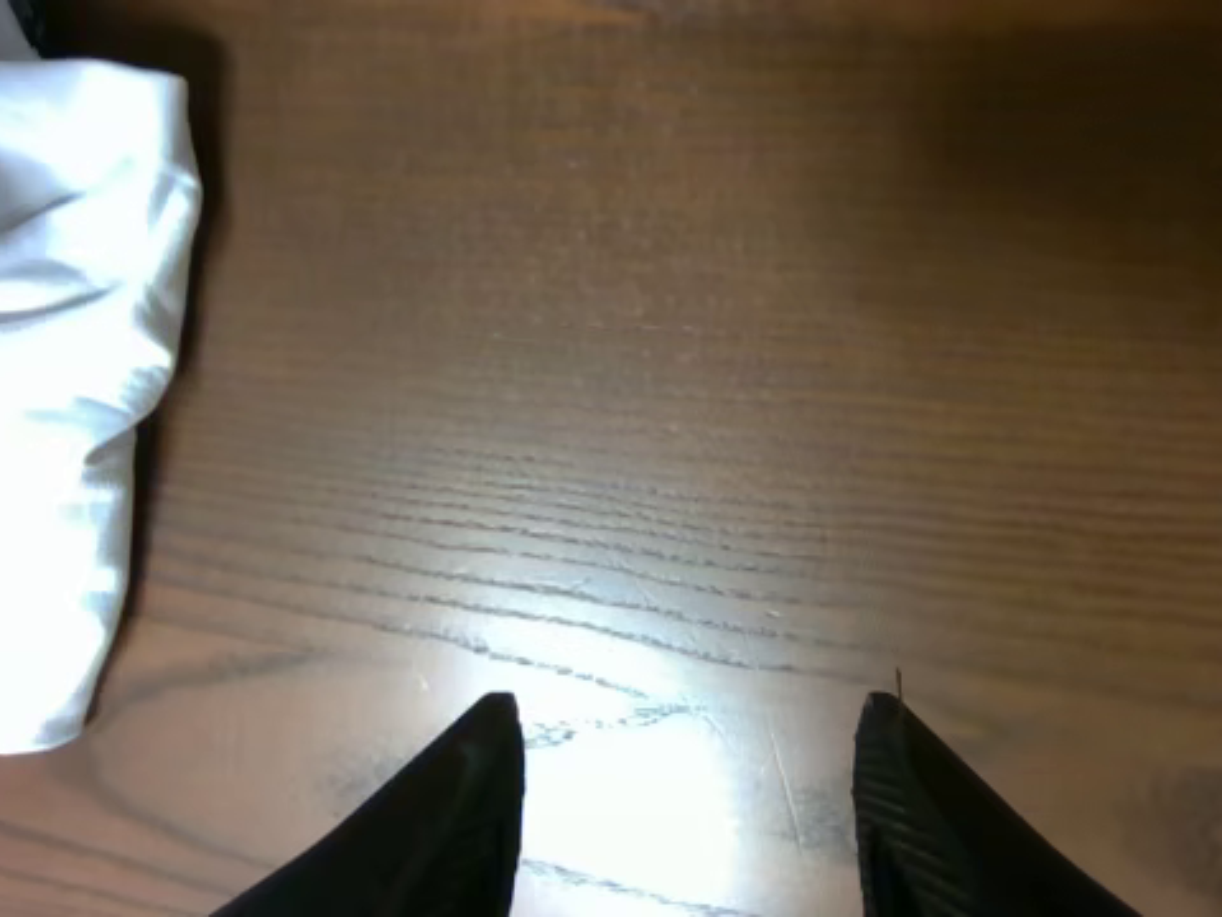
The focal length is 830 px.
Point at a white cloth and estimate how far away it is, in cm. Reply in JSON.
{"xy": [39, 161], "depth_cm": 21.2}
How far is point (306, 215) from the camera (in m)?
0.22
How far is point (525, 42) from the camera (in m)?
0.21
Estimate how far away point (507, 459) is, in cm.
22.7
